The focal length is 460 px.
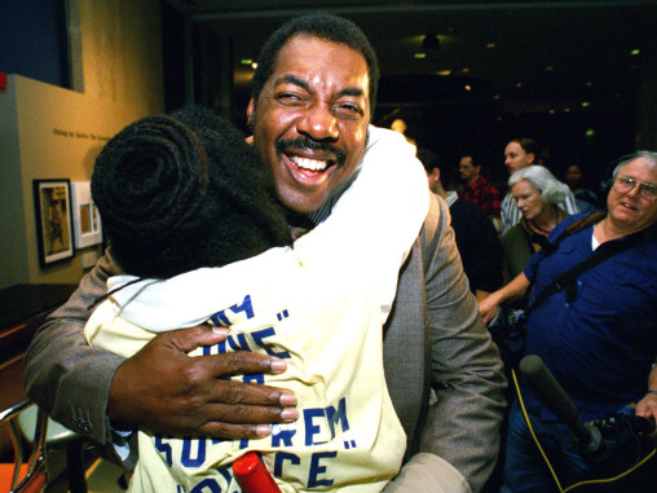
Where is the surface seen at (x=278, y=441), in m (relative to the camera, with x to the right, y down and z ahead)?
(-0.07, 0.27, 0.64)

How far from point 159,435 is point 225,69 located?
27.7ft

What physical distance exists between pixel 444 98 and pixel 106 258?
14573mm

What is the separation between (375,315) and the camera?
0.70m

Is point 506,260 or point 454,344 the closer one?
point 454,344

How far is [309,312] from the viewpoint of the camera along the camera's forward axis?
632 mm

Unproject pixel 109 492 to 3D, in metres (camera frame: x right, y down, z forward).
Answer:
(-1.28, 1.43, 2.69)

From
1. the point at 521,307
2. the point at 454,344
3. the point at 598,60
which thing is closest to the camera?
the point at 454,344

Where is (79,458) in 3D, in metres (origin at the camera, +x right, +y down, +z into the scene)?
(-1.09, 0.93, 2.02)

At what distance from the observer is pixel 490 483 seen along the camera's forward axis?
2.74 meters

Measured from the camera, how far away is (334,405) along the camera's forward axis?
65 cm

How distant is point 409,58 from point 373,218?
31.6 ft

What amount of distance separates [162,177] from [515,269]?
2.98 metres

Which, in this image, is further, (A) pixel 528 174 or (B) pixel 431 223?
(A) pixel 528 174

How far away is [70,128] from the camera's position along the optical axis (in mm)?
3552

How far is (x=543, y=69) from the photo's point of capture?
1058 centimetres

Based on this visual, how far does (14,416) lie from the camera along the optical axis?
64.2 inches

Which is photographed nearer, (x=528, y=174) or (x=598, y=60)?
(x=528, y=174)

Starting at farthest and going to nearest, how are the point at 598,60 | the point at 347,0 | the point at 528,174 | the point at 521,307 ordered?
the point at 598,60
the point at 347,0
the point at 528,174
the point at 521,307

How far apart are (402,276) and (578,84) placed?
1404 cm

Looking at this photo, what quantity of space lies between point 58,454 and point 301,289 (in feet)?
10.1

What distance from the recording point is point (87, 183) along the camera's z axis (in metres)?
3.80

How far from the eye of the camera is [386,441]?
69 centimetres
